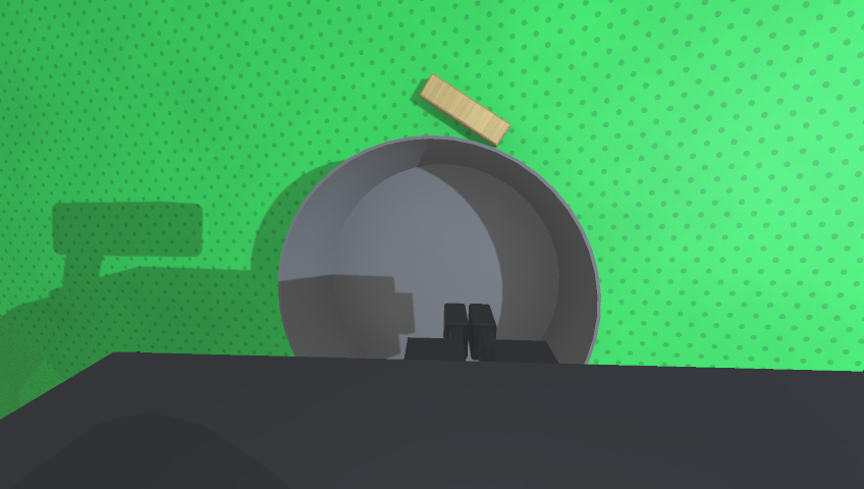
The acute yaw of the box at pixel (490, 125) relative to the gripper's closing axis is 33°.
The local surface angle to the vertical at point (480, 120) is 90°.
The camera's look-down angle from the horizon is 77°.
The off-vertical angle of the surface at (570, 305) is 10°.
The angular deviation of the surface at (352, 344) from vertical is 12°.
